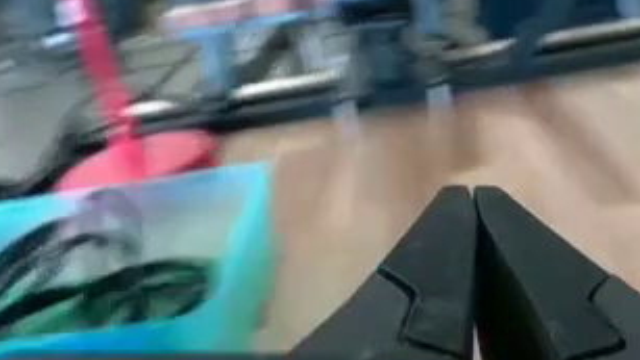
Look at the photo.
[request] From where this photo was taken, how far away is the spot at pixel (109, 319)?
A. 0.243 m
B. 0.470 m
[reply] B
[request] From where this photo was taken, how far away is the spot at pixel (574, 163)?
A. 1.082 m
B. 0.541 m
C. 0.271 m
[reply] B
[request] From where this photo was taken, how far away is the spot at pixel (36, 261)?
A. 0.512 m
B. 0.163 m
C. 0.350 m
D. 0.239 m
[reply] A
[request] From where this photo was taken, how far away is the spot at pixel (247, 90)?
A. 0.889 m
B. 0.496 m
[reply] A
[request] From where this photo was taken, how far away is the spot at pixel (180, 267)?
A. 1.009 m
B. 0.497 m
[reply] B
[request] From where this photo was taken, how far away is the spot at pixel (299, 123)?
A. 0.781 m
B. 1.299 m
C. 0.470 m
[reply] A
